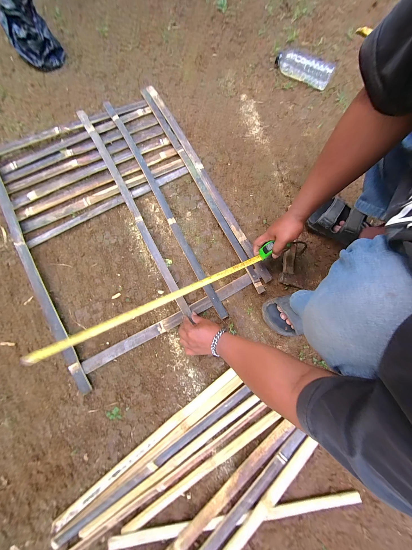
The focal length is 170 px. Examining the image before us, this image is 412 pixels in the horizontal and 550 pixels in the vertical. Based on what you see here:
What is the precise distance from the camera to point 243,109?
0.69 meters

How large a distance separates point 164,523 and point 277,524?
296mm

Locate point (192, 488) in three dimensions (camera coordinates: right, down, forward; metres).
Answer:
(-0.036, 0.558, 0.455)

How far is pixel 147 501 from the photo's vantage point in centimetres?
43.8

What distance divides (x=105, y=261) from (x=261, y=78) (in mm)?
958

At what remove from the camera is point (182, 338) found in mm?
477

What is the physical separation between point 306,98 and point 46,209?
3.517 feet

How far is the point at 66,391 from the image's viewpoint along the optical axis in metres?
0.49

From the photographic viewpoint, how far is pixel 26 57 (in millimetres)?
702

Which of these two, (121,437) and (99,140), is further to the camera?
(99,140)

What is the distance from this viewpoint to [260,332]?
535mm

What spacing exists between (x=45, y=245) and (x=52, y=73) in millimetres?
752

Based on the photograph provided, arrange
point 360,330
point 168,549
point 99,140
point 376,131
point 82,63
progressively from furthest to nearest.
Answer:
point 82,63, point 99,140, point 168,549, point 376,131, point 360,330

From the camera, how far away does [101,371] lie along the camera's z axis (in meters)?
0.51

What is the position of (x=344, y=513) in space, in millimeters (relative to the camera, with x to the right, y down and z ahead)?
(377, 646, 474)

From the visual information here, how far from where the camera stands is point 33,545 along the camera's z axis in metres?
0.42

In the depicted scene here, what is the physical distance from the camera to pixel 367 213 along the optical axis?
20.50 inches

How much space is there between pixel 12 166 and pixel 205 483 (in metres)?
1.17

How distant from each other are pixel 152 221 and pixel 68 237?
28.3 cm

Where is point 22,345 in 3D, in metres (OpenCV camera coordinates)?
(-0.537, 0.206, 0.511)

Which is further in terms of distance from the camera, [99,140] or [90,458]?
[99,140]

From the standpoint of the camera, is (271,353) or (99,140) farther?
(99,140)

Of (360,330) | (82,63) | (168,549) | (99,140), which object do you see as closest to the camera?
(360,330)
